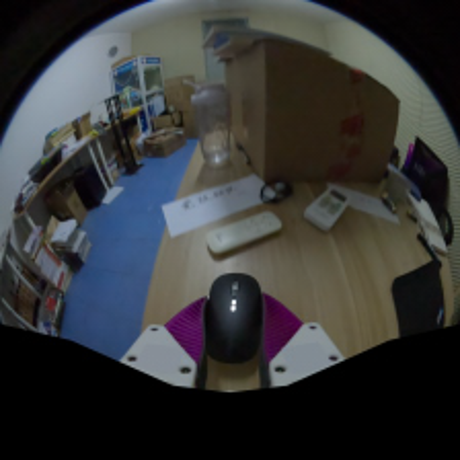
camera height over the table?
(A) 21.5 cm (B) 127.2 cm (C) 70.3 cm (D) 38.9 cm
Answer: A
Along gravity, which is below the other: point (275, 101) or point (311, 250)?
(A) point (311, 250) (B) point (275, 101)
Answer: A
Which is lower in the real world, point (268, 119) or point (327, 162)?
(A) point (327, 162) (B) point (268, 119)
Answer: A
